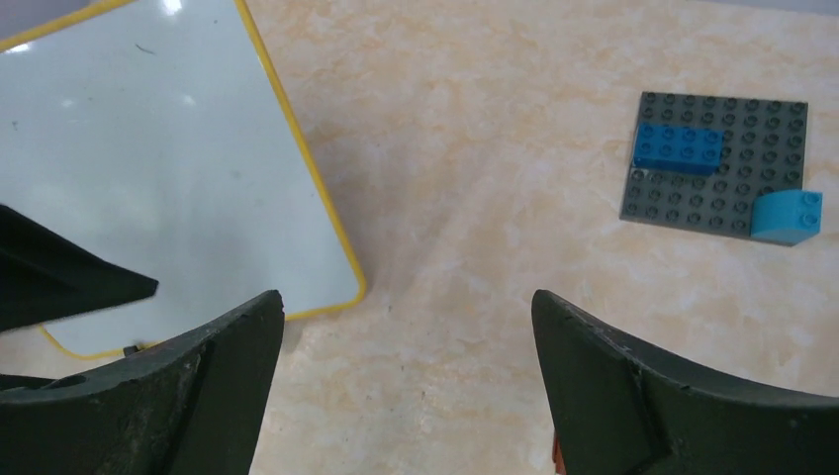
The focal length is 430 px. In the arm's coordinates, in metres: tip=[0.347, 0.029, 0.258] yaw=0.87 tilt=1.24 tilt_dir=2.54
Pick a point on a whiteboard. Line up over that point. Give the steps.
Whiteboard: at (158, 167)
Spot straight below the gripper: (484, 361)
Error right in the image ≈ -0.232 m
Error up in the image ≈ 0.138 m
Image right, in the arm's axes = (cos(yaw), sin(yaw)) = (cos(0.87), sin(0.87)) = (0.645, 0.764)
Image up, in the arm's axes = (-sin(yaw), cos(yaw)) = (-0.764, 0.645)
Move = error right × image right + error up × image up = -0.232 × (0.645, 0.764) + 0.138 × (-0.764, 0.645) = (-0.255, -0.088) m
Goal = tip + move = (0.347, 0.029) + (-0.255, -0.088) = (0.092, -0.059) m
Length of the move = √((-0.255)² + (-0.088)²) = 0.270 m
Lined up to begin with (within 0.02 m)? 0.270 ≥ 0.02, so no
